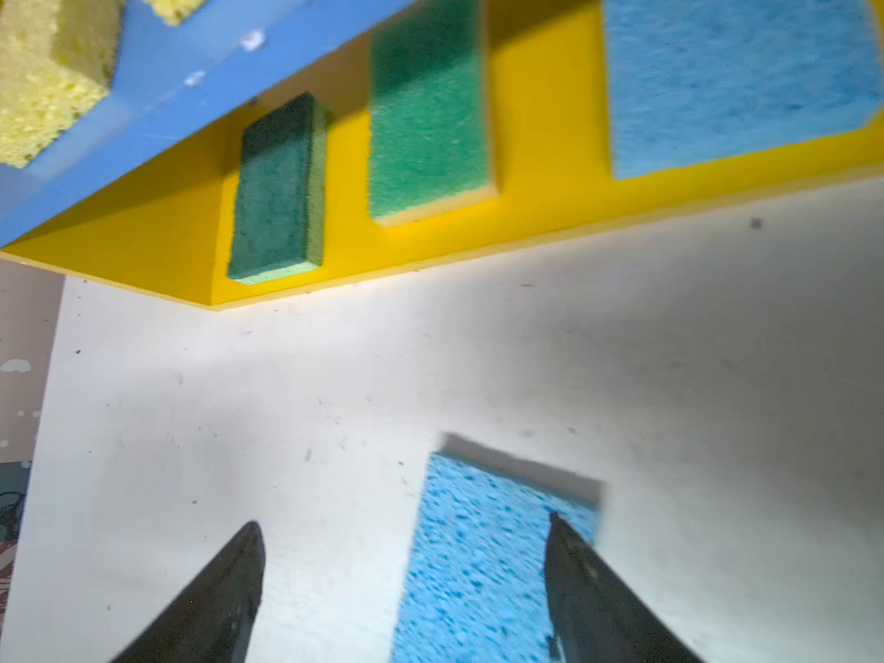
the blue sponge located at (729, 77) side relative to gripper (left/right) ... Right
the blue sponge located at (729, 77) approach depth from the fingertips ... 101mm
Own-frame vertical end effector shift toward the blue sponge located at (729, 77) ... Up
